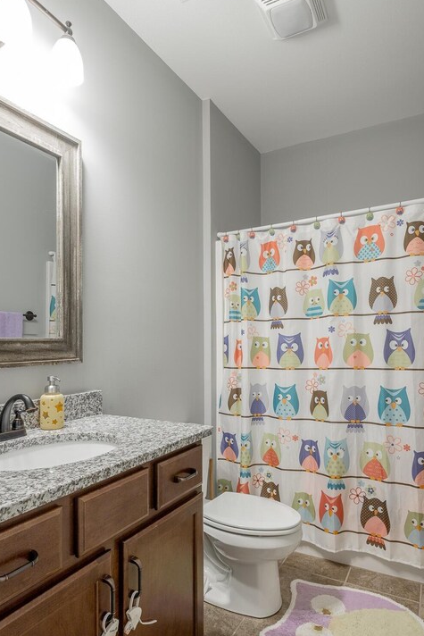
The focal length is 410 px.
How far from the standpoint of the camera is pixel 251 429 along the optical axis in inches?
91.4

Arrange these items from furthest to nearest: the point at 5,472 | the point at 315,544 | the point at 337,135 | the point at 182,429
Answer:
the point at 337,135, the point at 315,544, the point at 182,429, the point at 5,472

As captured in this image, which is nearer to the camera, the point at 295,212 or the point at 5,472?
the point at 5,472

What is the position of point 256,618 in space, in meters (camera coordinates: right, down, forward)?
(0.19, 1.26, 1.66)

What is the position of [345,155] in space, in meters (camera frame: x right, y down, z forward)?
(0.94, -1.13, 2.90)

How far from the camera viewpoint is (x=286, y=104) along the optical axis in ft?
8.49

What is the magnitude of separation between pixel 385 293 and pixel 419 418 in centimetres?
62

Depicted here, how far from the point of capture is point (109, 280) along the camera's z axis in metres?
1.77

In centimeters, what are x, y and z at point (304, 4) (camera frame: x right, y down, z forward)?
(40, -133, 180)

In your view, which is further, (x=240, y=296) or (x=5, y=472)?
(x=240, y=296)

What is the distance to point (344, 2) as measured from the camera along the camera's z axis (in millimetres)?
1833

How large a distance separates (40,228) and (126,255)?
0.44 meters

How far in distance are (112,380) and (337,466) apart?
1.22 m

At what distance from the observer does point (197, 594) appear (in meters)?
1.32

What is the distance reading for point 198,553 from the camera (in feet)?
4.37

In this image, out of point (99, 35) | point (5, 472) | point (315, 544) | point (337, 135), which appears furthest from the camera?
point (337, 135)

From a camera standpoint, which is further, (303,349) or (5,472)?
(303,349)

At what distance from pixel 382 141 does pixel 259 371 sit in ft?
5.86

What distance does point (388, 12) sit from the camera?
1886mm

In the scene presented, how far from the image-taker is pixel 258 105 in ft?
8.56

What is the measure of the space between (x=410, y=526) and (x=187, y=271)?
67.7 inches

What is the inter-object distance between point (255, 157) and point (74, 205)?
195 centimetres

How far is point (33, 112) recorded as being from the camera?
58.3 inches
